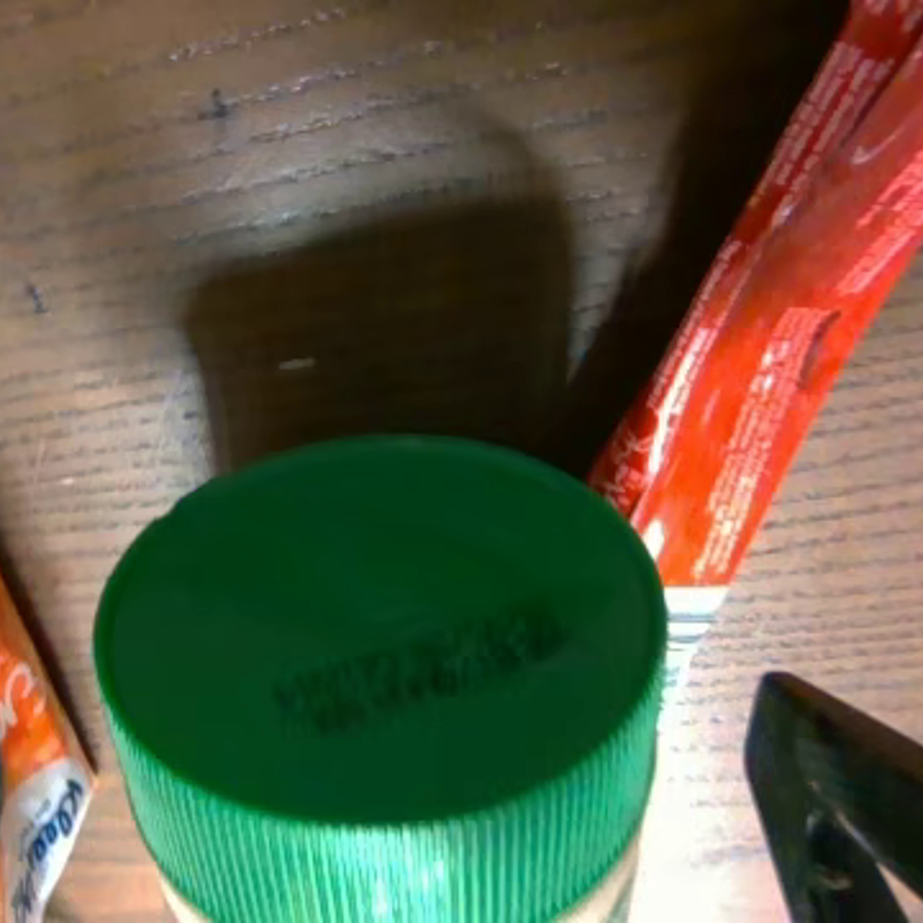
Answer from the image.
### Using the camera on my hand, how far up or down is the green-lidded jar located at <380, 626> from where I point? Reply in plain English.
Jog 0.017 metres up.

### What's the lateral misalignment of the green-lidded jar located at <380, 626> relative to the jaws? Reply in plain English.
0.003 metres right.

